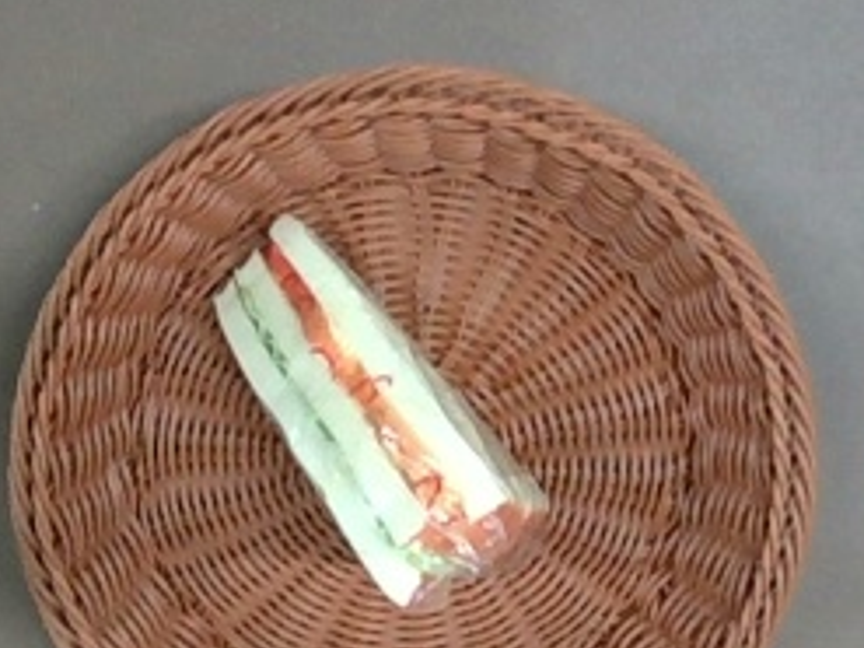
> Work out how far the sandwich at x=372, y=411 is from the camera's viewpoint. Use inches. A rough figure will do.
18 inches from the camera.
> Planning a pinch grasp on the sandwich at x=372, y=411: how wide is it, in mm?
Close to 56 millimeters.
